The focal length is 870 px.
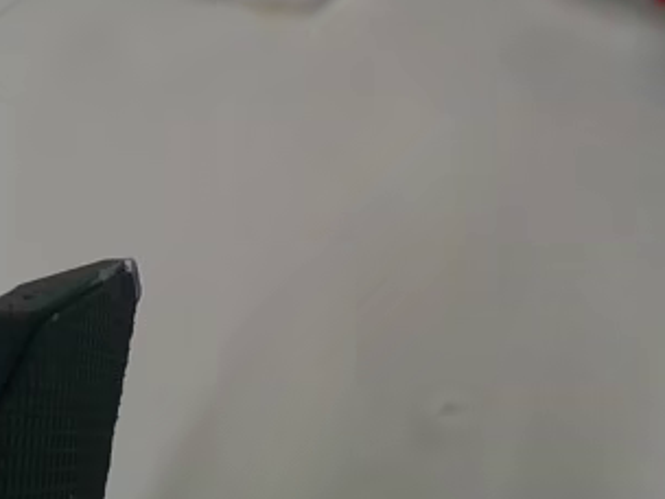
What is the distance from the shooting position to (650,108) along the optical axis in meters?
0.280

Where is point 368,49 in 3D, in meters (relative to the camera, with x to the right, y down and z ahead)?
(0.014, -0.074, 0.317)

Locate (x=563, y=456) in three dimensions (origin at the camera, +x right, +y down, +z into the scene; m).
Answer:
(0.051, 0.045, 0.190)

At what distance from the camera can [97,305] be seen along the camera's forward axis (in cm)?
9.1

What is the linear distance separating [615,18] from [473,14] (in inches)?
2.11

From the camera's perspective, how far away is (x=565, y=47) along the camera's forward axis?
0.310 meters

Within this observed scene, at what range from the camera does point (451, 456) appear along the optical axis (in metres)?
0.193

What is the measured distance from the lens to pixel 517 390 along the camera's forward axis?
0.203 metres

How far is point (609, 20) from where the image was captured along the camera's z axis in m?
0.322

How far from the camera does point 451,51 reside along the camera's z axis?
31.3 centimetres

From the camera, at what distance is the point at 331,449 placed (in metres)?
0.196

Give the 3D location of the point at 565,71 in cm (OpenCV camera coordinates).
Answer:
(8.2, -6.3, 30.0)

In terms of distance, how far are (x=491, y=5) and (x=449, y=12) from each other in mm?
17

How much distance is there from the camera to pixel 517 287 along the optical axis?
0.226 meters
